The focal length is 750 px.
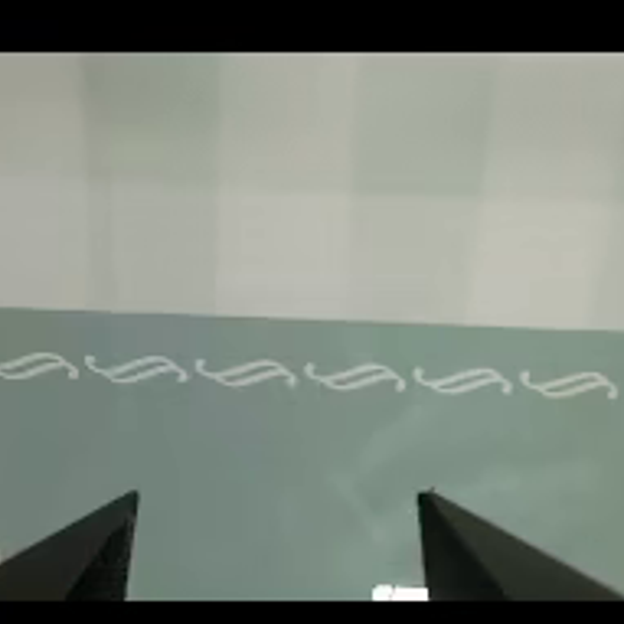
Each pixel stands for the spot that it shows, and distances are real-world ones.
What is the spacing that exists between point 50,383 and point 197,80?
10.8cm

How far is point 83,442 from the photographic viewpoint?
0.821 feet

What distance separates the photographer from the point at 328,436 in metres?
0.26

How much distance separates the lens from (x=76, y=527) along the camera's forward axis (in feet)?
0.53

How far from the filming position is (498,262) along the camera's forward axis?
25.1 cm

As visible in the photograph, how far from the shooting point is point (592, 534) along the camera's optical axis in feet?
0.91

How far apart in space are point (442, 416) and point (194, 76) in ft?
0.45

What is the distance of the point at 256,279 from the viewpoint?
0.24m

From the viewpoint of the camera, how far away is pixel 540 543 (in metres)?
0.28

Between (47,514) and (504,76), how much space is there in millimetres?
209

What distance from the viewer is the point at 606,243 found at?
254 mm

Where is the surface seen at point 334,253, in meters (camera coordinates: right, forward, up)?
(0.007, 0.244, 0.019)

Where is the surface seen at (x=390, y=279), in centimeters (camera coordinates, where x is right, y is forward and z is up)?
(2.5, 24.8, 1.1)

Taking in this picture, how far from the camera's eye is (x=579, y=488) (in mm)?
272

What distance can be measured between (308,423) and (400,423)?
3.2cm

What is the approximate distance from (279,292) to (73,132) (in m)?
0.08

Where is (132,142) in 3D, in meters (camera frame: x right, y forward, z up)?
(-0.055, 0.230, 0.052)

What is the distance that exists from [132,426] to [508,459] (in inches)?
5.21
